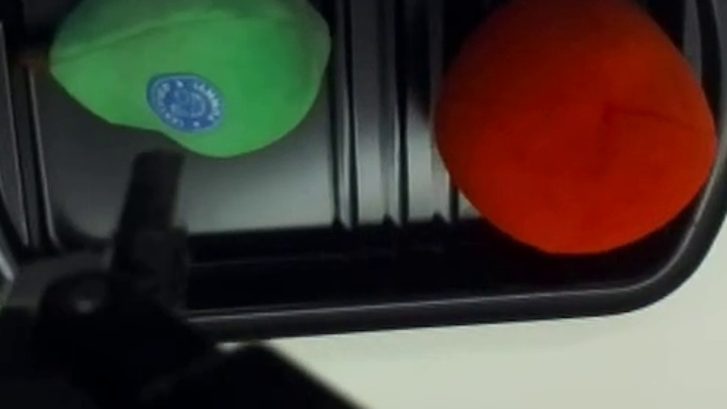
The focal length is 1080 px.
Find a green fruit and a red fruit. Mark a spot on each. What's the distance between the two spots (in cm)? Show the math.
Green fruit: at (201, 47), depth ≈ 29.2 cm
Red fruit: at (575, 113), depth ≈ 30.1 cm
Offset in the image plane ≈ 10.6 cm
Depth offset = 30.1 − 29.2 = 0.9 cm
Distance = √(offset in the image plane² + depth offset²) = √(10.6² + 0.9²) = 10.6 cm
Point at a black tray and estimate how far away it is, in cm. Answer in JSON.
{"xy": [348, 271], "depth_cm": 36.8}
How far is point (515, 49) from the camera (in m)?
0.32
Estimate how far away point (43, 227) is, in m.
0.37
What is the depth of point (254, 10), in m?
0.29
